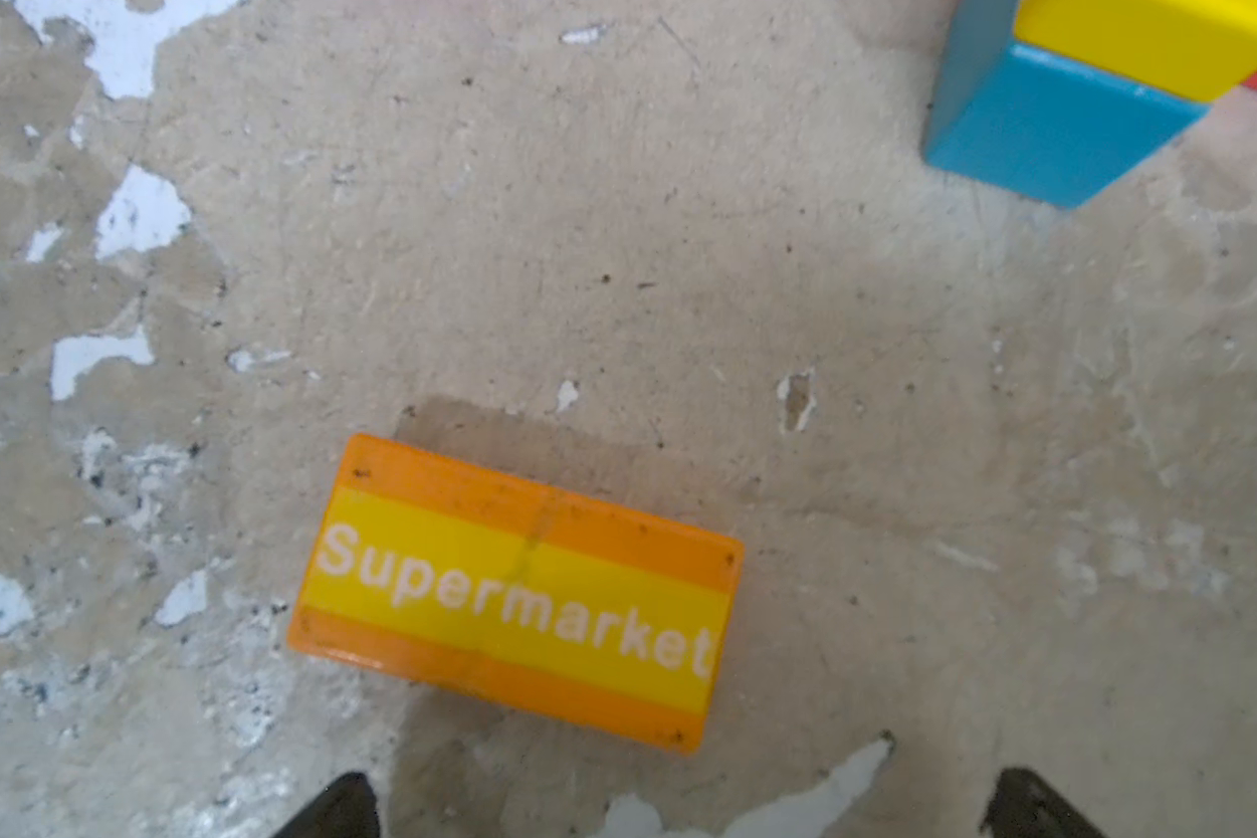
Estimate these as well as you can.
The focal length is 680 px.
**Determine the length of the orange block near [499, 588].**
I'd guess 5.7 centimeters.

